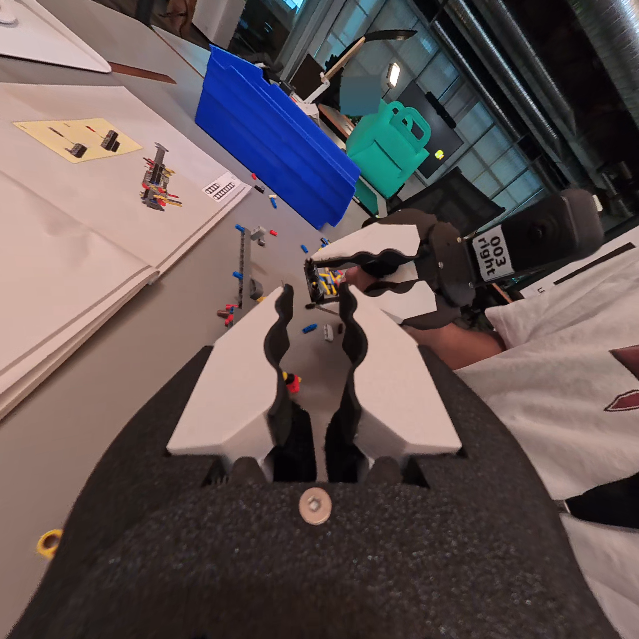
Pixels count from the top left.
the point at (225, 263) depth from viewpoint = 0.285 m.
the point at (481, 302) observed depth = 2.823 m.
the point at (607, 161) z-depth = 4.144 m.
